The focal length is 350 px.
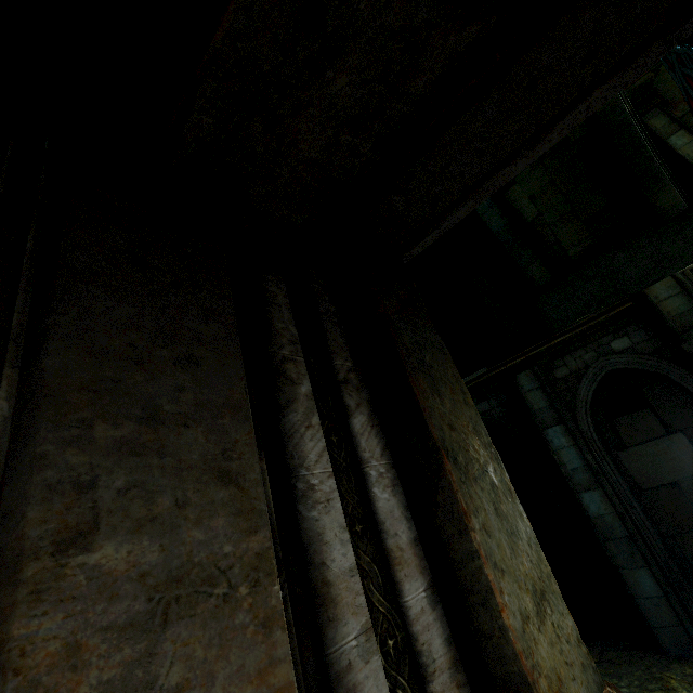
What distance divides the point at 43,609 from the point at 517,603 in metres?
1.44

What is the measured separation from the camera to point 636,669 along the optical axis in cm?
540

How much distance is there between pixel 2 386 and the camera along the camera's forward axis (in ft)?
2.29

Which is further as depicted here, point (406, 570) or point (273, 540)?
point (406, 570)

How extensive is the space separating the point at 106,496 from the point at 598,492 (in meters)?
8.03

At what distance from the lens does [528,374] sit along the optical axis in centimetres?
749

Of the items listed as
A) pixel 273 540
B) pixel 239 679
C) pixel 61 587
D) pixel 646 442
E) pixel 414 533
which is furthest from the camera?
pixel 646 442

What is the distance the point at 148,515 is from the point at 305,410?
27.5 inches

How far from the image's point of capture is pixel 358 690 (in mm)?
946

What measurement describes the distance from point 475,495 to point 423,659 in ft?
1.95

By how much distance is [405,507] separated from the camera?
147cm

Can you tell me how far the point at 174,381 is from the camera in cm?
89

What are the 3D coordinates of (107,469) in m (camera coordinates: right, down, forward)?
(-0.48, 0.24, 0.69)

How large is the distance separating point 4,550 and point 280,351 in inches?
37.6

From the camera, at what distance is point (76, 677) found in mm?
528

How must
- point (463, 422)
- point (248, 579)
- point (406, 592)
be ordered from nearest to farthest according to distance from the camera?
point (248, 579), point (406, 592), point (463, 422)

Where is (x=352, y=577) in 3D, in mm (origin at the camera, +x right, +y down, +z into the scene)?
(19, 742, 1112)

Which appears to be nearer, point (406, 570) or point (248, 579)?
point (248, 579)

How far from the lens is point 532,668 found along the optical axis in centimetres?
116

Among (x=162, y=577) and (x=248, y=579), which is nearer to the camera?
(x=162, y=577)

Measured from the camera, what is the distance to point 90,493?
0.65 m

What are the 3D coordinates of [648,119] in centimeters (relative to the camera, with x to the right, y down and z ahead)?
(788, -593, 905)

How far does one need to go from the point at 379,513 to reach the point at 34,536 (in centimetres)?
107
